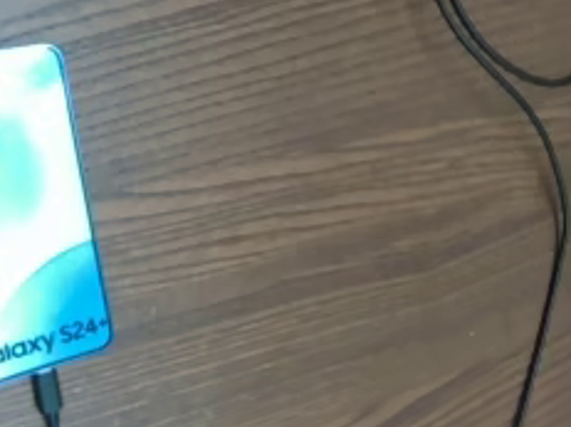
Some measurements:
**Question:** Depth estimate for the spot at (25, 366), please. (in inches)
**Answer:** 15.5 inches, roughly.

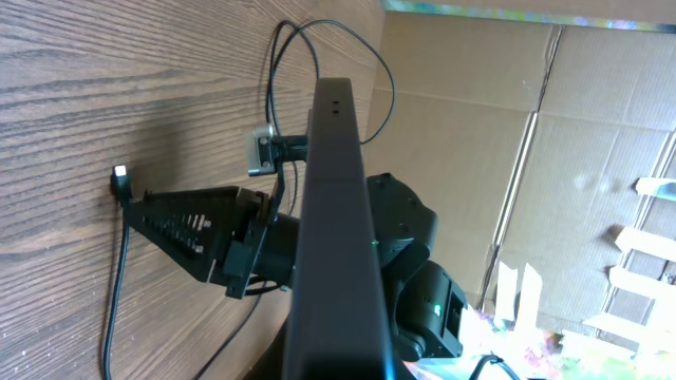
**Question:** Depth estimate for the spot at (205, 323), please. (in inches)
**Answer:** 17.4 inches, roughly.

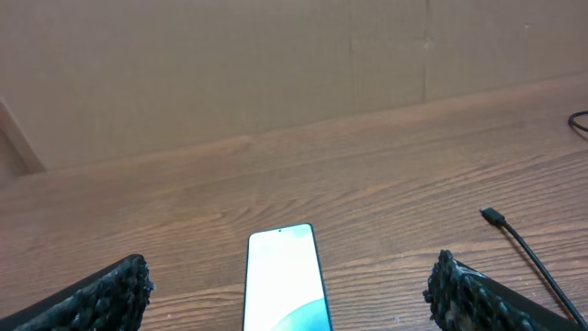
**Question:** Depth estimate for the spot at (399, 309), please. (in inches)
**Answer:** 9.8 inches, roughly.

